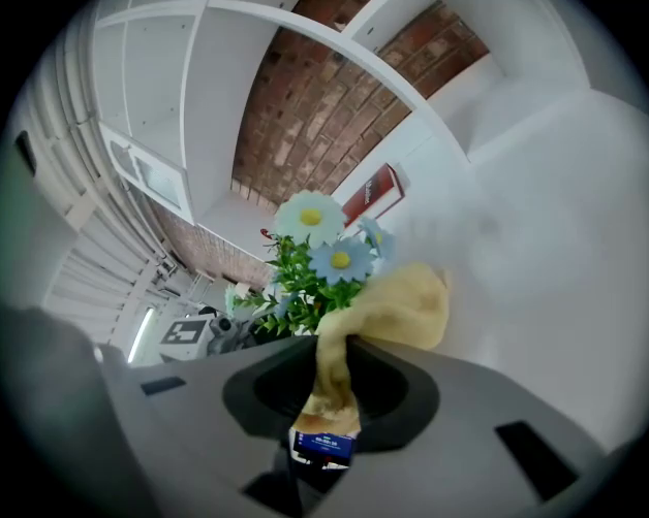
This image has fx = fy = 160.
How far do you reckon pixel (x=389, y=197) is from pixel (x=466, y=195)?
A: 15.7 cm
B: 4.8 cm
C: 8.7 cm
D: 2.7 cm
Answer: A
Quick sanity check: pixel (x=233, y=234) more than 30 cm out from the camera?
A: Yes
B: No
Answer: A
depth check: pixel (x=215, y=236) beyond pixel (x=466, y=195)?
A: No
B: Yes
Answer: B
What depth does the camera see pixel (x=346, y=314) at?
A: 21.1 cm
B: 42.0 cm
C: 10.6 cm
Answer: C
Quick one: depth of pixel (x=389, y=197)?
A: 29.8 cm
B: 13.8 cm
Answer: A
Depth estimate for pixel (x=259, y=141), please.
A: 52.3 cm
B: 80.1 cm
Answer: A
I'd like the distance from the camera to pixel (x=339, y=395).
A: 22.9 cm
B: 14.5 cm
C: 36.2 cm
D: 9.2 cm
Answer: D
